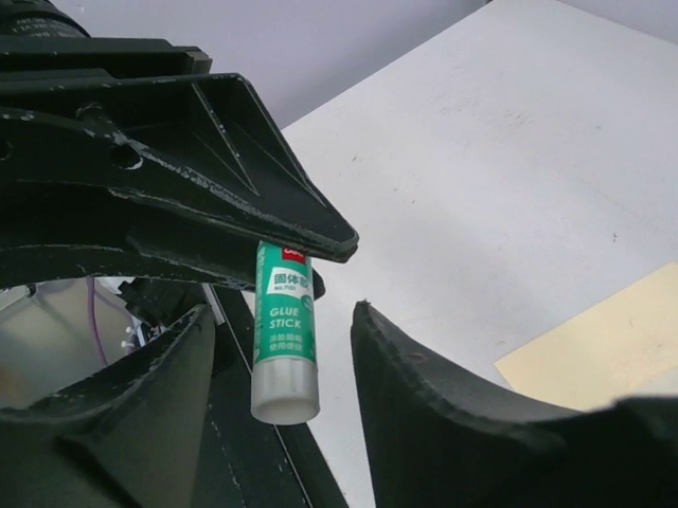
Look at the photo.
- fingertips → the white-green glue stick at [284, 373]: 30 millimeters
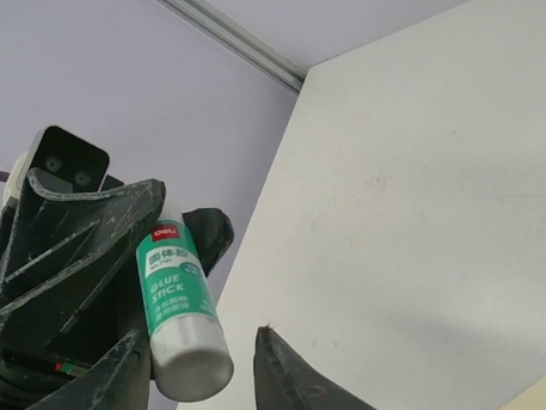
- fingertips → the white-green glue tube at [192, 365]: 20 millimeters
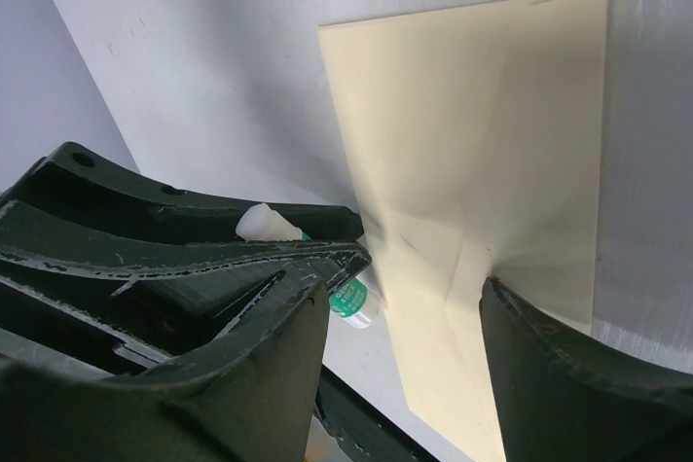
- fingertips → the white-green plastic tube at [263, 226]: 65 millimeters
